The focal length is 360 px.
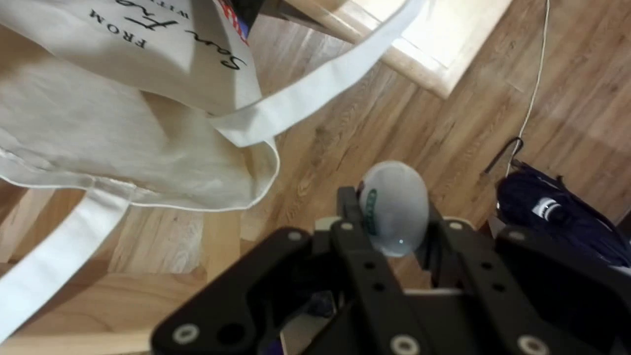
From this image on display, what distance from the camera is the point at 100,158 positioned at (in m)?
0.345

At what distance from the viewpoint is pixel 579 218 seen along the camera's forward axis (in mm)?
1361

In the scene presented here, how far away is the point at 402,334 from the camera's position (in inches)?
2.81

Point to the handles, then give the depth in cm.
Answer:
(316, 95), 24.2 cm

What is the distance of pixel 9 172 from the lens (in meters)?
0.269

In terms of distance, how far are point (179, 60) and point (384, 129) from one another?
39.78 inches

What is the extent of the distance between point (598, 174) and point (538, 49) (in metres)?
0.749

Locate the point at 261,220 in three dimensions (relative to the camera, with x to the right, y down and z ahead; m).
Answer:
(-0.196, 0.143, 1.247)

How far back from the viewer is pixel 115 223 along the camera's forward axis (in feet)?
0.909

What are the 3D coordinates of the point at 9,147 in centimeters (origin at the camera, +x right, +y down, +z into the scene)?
(-24.1, -2.5, 28.3)

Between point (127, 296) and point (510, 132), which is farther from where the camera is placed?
point (510, 132)

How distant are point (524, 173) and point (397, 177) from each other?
1569mm

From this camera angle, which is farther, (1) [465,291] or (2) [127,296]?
(2) [127,296]

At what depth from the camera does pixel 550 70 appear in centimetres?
133.6

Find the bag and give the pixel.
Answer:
(137, 130)

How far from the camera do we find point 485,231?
1.566 meters

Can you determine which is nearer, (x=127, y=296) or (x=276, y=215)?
(x=127, y=296)

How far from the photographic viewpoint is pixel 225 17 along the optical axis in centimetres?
32.8
